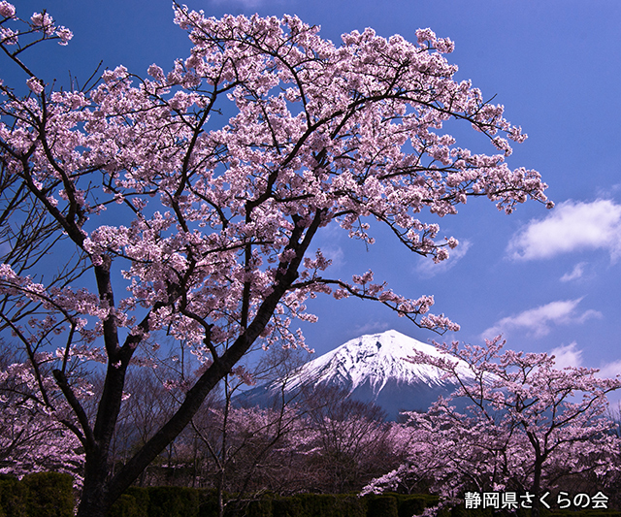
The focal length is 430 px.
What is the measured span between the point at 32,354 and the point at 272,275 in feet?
8.72

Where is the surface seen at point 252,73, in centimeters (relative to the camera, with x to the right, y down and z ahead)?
(-68, -218, 502)

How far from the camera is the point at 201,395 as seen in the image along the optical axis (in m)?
4.32

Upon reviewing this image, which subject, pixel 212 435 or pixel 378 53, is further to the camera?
pixel 212 435

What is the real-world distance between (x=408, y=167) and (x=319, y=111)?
1374mm

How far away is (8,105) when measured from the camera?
15.6 feet

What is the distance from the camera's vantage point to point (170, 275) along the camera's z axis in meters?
4.66

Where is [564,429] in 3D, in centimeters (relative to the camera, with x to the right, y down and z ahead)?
(576, 388, 968)

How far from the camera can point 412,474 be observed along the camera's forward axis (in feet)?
59.1

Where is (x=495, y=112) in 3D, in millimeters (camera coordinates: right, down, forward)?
(2096, -1661, 4836)

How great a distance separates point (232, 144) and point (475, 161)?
3163 millimetres

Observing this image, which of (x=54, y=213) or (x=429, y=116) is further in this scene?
(x=429, y=116)

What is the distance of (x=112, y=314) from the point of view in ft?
15.1

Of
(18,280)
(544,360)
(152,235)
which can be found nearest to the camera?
(18,280)

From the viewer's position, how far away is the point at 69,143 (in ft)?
17.0

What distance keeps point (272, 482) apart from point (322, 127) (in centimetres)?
799

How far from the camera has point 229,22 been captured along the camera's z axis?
439cm

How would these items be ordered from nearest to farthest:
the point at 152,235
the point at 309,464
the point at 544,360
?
the point at 152,235 < the point at 544,360 < the point at 309,464

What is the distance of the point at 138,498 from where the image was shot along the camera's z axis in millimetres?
10422

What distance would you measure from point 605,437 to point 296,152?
33.4ft

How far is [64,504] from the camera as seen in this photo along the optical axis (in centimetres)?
907

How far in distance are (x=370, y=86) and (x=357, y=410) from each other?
19501 millimetres

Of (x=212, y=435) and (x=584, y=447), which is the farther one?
(x=212, y=435)
